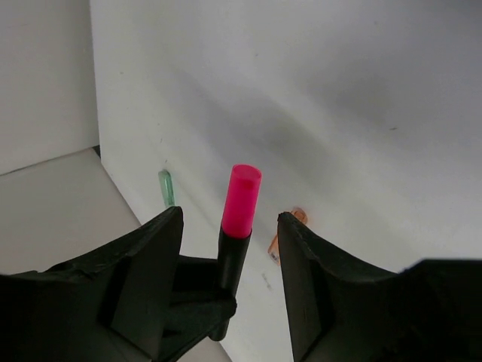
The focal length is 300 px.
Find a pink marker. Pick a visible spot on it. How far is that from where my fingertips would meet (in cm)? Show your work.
Where the fingertips would meet: pixel (228, 216), depth ≈ 14.9 cm
Pink marker: pixel (245, 182), depth ≈ 14.9 cm
Forward = object depth - fingertip depth = 14.9 - 14.9 = 0.0 cm
Right of the fingertips ≈ 0.8 cm
Down from the fingertips ≈ -1.7 cm
Total distance = √(forward² + right² + down²) = √(0.0² + 0.8² + (-1.7)²) = 1.9 cm
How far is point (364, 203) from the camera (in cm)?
25.4
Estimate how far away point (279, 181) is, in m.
0.323
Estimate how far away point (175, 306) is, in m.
0.155
